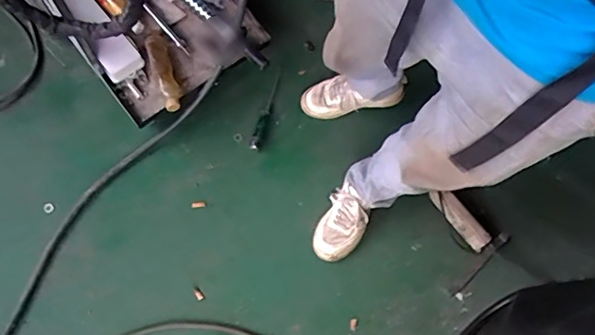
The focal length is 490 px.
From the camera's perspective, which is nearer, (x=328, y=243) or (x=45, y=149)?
(x=328, y=243)

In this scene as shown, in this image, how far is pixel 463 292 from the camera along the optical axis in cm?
122.5

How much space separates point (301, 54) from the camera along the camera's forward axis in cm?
134.5

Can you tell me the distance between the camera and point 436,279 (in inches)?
48.42

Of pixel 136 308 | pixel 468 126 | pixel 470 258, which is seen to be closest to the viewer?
pixel 468 126

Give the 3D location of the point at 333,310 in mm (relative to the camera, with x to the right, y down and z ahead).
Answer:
(83, 339, 1165)

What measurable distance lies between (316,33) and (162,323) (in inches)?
34.87

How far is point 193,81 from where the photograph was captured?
3.974ft

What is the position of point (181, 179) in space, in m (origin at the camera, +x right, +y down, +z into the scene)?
(-0.297, 0.030, 1.227)

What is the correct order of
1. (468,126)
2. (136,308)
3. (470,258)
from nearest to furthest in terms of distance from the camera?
(468,126)
(136,308)
(470,258)

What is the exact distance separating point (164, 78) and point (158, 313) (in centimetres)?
55.8

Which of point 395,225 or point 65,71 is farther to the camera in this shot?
point 65,71

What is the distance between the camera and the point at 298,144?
1.304 m

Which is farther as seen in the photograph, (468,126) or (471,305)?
(471,305)

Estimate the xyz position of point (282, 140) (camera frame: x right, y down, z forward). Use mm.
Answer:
(-42, -71, 1298)

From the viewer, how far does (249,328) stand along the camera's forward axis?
113.5cm

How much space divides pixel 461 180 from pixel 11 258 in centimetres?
102.9

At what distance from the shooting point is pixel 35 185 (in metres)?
1.274

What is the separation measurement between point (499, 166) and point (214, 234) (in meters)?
0.745

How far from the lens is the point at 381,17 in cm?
65.0

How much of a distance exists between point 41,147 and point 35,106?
5.01 inches

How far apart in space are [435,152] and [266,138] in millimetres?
611

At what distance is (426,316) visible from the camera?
1.198 metres
